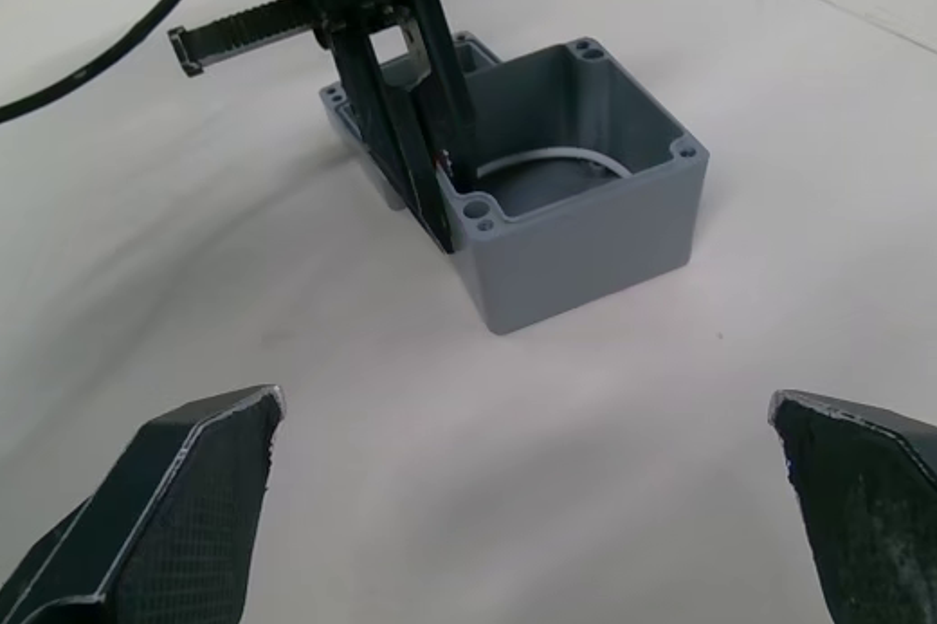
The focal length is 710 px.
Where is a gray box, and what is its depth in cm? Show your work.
Pixel: (579, 211)
Edges: (440, 182), (701, 190)
Size in pixels = √((701 − 440)² + (190 − 182)²) = 261 px
Real size ≈ 7.4 cm
Depth = focal length × real size / size in pixels = 710 × 7.4 / 261 = 20.1 cm
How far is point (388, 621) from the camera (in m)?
0.170
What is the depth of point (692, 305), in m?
0.215
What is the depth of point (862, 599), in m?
0.081
